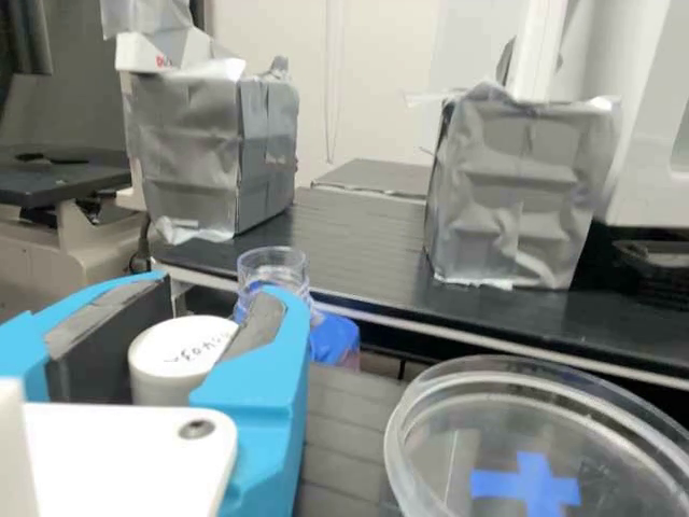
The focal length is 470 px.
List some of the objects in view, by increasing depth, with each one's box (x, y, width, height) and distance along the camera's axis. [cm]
- gray tape-covered box: [424, 82, 194, 207], 28.6 cm
- gray tape-covered box: [101, 0, 198, 243], 34.0 cm
- white cardboard box: [115, 28, 120, 45], 34.9 cm

